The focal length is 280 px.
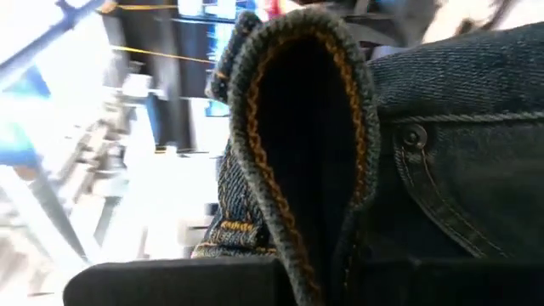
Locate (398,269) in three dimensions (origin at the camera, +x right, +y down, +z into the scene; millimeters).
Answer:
(17, 16, 38)

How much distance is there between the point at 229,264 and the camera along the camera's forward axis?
35mm

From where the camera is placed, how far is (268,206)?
6.0 centimetres

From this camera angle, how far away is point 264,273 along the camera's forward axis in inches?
1.38

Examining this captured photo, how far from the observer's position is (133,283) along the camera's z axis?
3.6 cm

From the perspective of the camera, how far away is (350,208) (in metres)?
0.063

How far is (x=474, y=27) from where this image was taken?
638mm

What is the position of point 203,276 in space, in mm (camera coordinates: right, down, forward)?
(-9, 16, 36)

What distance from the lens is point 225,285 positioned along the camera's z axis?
0.036 meters

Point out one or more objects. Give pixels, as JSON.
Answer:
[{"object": "rivet", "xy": [414, 135]}]

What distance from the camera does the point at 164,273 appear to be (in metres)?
0.035

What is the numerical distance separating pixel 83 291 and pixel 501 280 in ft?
0.181
